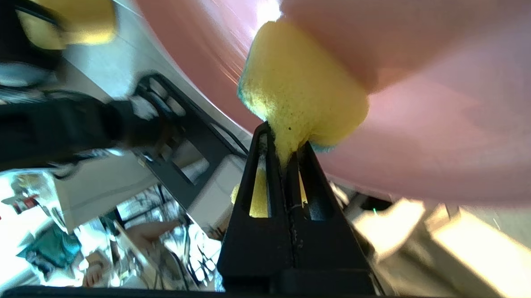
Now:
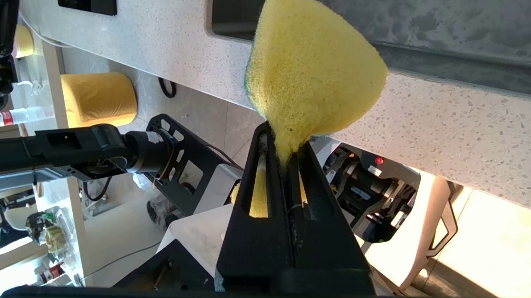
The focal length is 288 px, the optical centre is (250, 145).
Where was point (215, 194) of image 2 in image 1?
[221, 192]
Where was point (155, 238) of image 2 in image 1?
[141, 175]
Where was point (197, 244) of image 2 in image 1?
out of view
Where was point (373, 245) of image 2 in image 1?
[367, 214]
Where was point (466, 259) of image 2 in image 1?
[451, 231]
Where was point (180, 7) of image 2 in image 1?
out of view
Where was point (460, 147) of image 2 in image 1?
out of view
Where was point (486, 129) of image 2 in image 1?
out of view
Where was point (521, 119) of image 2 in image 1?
out of view
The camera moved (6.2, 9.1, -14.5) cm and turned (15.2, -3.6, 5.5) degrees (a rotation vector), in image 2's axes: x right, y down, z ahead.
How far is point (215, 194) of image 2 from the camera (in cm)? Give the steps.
Match in image 1: (221, 192)
Lens distortion: small
With the camera's turn undone = (221, 192) rotated by (-15.2, 3.6, -5.5) degrees = (246, 278)
Parallax in y = 278 - 194 = 84 px
Pixels from centre = 278 - 145 = 133 px
Depth = (focal length · move down - pixels from centre · move ahead) / parallax = (288 · 9.1 - 133 · (-14.5)) / 84 = (2620.8 - (-1928.5)) / 84 = 4549.3 / 84 = 54.2 cm
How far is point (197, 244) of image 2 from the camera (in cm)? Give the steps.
Match in image 1: out of view, so can't triangulate
Depth ≈ 29.9 cm
